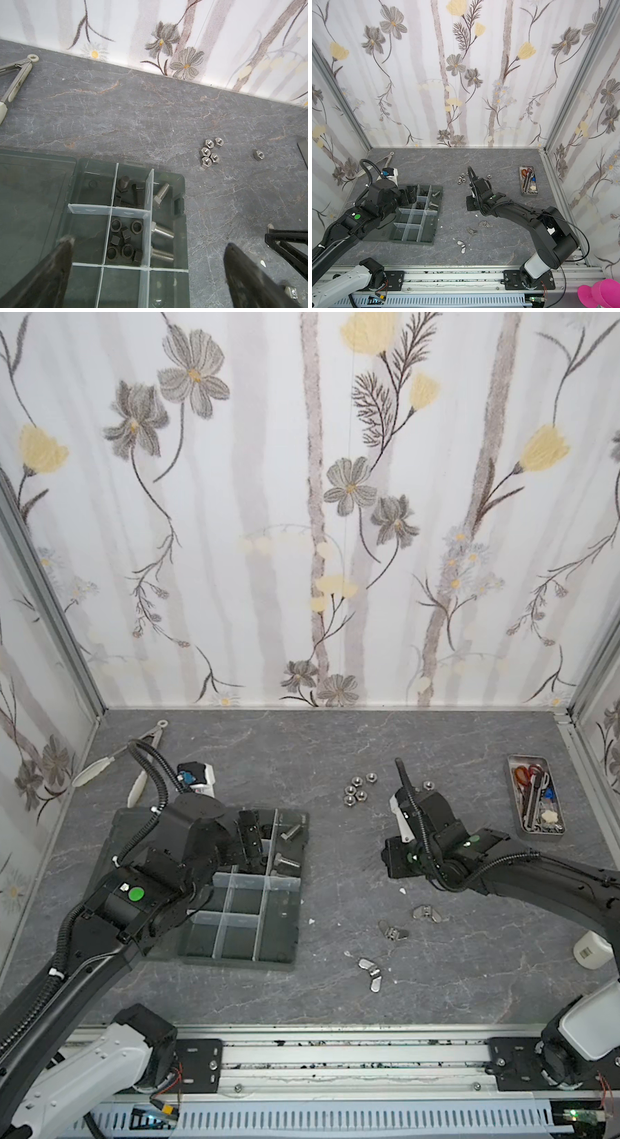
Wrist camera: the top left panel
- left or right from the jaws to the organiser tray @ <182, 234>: right
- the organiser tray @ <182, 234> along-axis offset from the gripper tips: 5.6 inches
